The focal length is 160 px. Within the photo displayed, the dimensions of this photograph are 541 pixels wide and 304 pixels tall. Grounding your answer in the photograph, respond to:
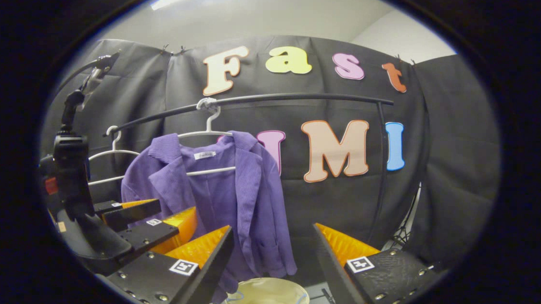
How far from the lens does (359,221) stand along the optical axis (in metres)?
0.657

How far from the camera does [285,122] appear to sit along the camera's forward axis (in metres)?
0.669

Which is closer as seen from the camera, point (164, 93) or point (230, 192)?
point (230, 192)

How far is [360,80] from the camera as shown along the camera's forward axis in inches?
26.43

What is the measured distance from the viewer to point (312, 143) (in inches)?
25.39

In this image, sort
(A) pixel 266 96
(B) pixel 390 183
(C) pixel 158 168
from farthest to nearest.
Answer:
(B) pixel 390 183, (A) pixel 266 96, (C) pixel 158 168

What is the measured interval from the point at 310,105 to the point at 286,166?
0.333m

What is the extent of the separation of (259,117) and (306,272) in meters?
1.066

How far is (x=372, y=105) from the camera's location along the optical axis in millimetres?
647

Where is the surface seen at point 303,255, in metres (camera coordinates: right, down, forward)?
(0.186, 0.654, 0.666)

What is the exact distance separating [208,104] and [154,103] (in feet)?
1.776

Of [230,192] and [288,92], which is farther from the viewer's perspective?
[288,92]

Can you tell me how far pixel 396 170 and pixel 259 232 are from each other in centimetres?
78.2

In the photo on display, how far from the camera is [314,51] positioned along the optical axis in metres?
0.692

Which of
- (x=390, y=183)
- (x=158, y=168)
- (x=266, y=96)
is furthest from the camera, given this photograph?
(x=390, y=183)

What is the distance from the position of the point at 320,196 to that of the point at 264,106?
1.786 ft

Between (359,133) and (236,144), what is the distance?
575mm

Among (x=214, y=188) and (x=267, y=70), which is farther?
(x=267, y=70)

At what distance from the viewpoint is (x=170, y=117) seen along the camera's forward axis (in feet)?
2.225

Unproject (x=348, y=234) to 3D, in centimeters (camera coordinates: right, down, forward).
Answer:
(43.4, 50.9, 65.9)

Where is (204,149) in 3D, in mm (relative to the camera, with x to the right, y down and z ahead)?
(-163, -10, 357)

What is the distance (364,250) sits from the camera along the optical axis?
7.1 cm

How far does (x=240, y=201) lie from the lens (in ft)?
1.086
